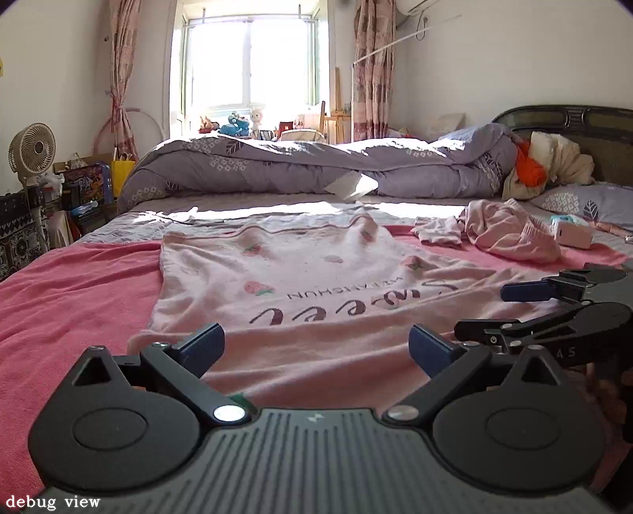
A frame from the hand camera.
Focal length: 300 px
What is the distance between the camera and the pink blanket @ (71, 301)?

9.4 inches

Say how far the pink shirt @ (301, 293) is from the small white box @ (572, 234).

24.0 inches

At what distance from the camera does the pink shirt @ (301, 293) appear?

11.3 inches

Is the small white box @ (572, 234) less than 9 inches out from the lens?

no

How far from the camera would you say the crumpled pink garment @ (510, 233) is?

16.9 inches

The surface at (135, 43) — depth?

66.6 inches

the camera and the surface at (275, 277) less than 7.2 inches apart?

no

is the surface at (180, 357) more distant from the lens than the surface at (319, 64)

no

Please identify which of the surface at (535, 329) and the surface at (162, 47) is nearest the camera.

the surface at (535, 329)

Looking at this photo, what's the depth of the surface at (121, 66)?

65.4 inches

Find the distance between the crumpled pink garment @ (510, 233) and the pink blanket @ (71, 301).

25.2 inches

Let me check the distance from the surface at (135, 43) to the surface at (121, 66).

11.0 inches

